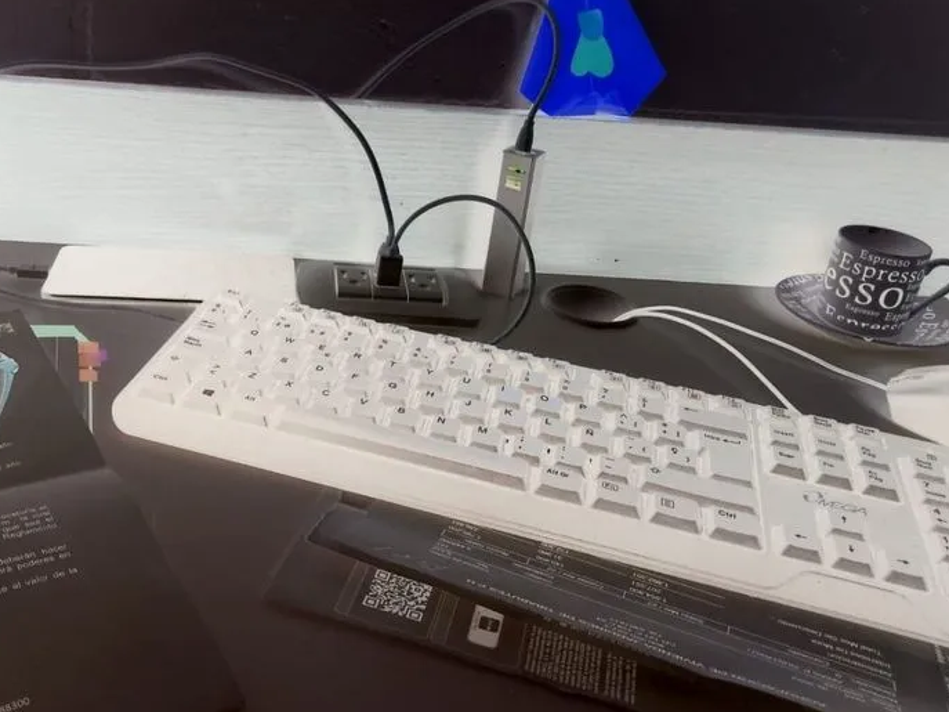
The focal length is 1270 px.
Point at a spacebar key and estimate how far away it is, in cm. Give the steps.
Position in the image: (412, 450)
Endpoints: (285, 419), (528, 477)
Span in the image = √((528 − 285)² + (477 − 419)²) = 250 px
Real span ≈ 10.4 cm
Distance = focal length × real span / span in the image = 1270 × 10.4 / 250 = 52.8 cm
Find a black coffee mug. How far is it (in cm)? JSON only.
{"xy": [879, 281], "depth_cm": 68.9}
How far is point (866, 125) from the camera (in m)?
0.731
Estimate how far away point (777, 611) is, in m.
0.492
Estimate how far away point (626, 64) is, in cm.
71.8
